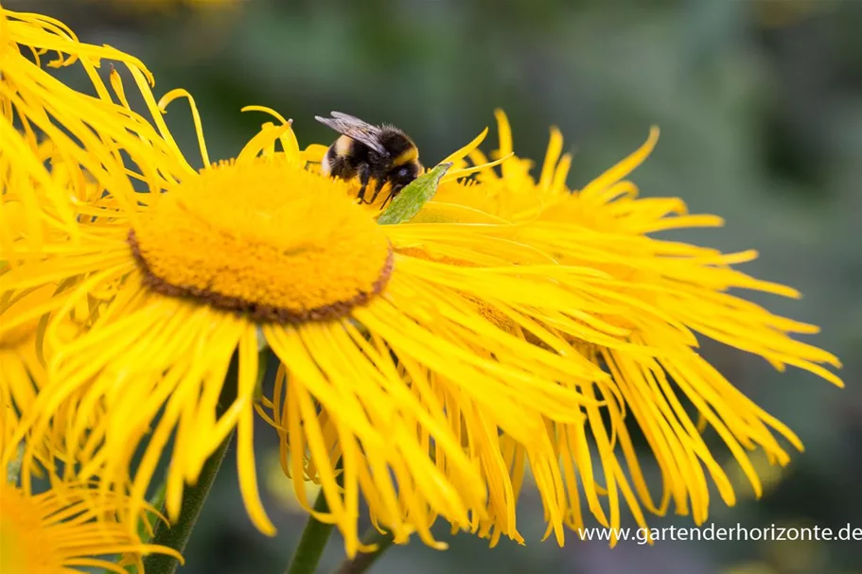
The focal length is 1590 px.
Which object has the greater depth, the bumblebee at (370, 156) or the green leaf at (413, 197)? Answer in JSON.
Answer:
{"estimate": "bumblebee"}
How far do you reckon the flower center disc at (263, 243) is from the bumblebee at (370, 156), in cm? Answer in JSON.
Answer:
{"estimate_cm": 7.6}
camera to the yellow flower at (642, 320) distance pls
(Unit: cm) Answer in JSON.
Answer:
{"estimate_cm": 22.9}
